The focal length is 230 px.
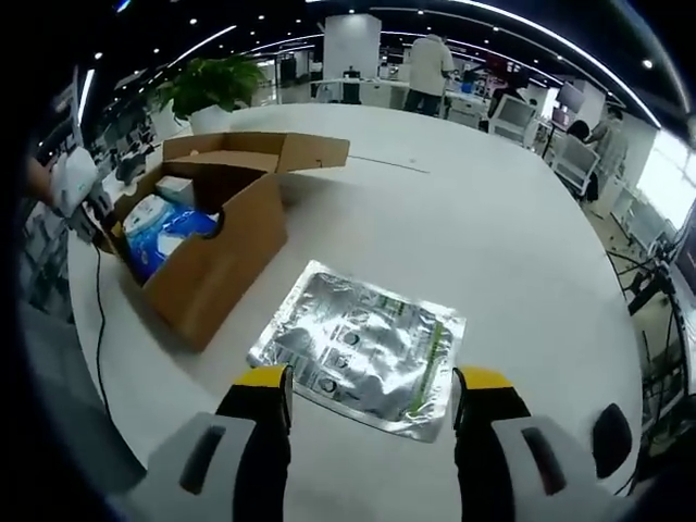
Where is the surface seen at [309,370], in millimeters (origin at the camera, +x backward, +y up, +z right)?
(-161, -81, -44)

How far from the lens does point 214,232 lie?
141 mm

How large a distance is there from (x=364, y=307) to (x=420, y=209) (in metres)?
0.172

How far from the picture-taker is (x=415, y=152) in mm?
451

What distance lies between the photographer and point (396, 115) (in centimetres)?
71.1

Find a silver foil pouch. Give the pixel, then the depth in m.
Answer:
[359,348], 0.176 m

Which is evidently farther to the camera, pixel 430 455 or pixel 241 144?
pixel 241 144

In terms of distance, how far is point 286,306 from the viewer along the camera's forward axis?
0.196m

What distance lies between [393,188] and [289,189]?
158 millimetres

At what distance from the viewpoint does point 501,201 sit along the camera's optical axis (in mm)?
347

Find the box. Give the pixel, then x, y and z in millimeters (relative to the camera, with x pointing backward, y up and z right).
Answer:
[212, 244], at (-142, 16, -114)

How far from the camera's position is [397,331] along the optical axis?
0.188m

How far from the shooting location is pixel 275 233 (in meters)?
0.216

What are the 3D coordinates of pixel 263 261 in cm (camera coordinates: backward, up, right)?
(-21.3, 0.5, -10.2)

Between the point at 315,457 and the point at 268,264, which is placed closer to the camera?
the point at 315,457

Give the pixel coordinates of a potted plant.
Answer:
(212, 88)

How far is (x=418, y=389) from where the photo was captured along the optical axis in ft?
0.508

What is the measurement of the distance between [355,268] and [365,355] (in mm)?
90

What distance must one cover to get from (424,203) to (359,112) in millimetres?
635

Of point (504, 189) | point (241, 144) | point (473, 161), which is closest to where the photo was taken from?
point (241, 144)

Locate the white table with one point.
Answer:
(489, 230)
